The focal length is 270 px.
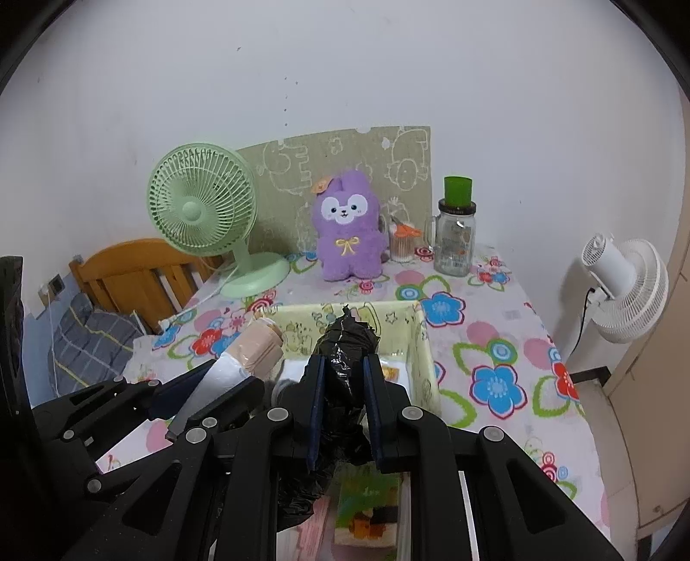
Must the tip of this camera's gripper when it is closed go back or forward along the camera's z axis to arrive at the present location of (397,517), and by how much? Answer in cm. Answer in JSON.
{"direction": "forward", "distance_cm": 3.6}

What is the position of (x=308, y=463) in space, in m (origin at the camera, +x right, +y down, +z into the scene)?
(-0.010, 0.047, 0.063)

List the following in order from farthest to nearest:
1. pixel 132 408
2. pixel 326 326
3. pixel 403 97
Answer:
pixel 403 97 > pixel 326 326 > pixel 132 408

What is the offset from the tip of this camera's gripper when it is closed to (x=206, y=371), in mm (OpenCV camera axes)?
(-79, 7, 4)

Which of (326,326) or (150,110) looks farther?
(150,110)

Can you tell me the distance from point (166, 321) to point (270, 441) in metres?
0.53

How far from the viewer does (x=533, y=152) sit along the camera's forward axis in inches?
16.54

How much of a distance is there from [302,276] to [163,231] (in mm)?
303

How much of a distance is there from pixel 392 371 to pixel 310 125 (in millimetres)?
494

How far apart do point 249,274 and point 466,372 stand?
0.46 metres

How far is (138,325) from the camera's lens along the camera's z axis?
0.81 meters

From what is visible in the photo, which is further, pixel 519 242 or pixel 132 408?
pixel 519 242

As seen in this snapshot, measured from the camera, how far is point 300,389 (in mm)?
92

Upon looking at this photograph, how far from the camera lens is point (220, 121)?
469 millimetres

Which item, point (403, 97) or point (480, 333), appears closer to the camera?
point (480, 333)

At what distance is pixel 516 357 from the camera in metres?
0.31

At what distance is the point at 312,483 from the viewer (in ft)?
0.31

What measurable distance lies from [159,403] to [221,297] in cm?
46.1

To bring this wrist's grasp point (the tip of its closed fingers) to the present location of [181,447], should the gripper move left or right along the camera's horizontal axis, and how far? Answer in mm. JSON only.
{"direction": "left", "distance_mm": 48}

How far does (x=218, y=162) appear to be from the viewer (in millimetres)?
344

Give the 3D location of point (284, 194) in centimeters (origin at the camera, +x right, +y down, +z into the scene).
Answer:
(-13.5, -23.2, 57.2)

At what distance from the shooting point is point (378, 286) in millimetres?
490

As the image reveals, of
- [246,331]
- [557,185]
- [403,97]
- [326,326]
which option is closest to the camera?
[246,331]

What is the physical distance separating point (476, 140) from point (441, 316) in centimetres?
38.7

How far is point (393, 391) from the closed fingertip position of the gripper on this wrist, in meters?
0.04

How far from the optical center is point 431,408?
18.2 centimetres

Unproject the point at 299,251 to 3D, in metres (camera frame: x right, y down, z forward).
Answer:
(-0.108, -0.110, 0.653)
